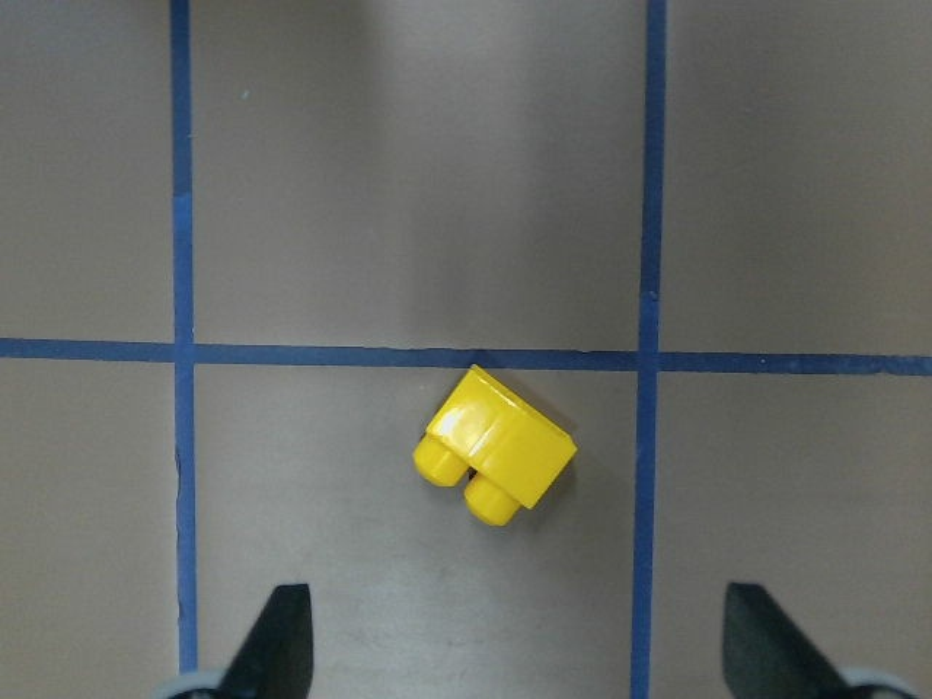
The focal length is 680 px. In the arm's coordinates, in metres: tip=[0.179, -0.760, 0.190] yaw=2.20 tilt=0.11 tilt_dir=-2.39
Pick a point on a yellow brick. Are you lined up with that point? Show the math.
Yellow brick: at (495, 449)
Going straight down, the gripper lands at: (504, 471)
Error right in the picture ≈ -0.004 m
Error up in the picture ≈ 0.010 m
Picture right, in the arm's axes = (cos(yaw), sin(yaw)) = (cos(2.20), sin(2.20)) = (-0.589, 0.808)
Picture up, in the arm's axes = (-sin(yaw), cos(yaw)) = (-0.808, -0.589)
Move = error right * picture right + error up * picture up = -0.004 * (-0.589, 0.808) + 0.010 * (-0.808, -0.589) = (-0.006, -0.009) m
Target = tip + move = (0.179, -0.760) + (-0.006, -0.009) = (0.173, -0.769) m
Distance to move = sqrt((-0.006)^2 + (-0.009)^2) = 0.011 m
Lined up (within 0.02 m)? 0.011 < 0.02, so yes
